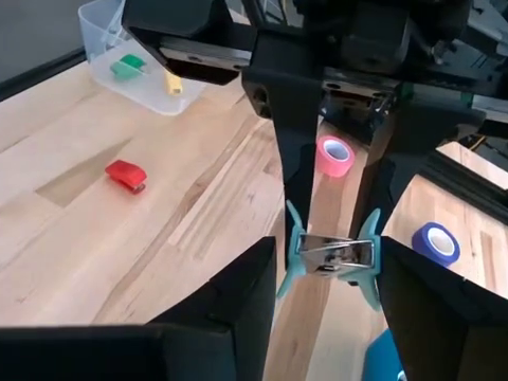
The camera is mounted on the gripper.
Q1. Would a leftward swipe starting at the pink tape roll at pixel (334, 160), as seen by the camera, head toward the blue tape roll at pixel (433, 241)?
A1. no

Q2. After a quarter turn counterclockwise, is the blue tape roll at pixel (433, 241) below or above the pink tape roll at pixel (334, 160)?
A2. above

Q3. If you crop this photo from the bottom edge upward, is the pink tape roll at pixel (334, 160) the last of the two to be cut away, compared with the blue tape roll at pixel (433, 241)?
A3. yes

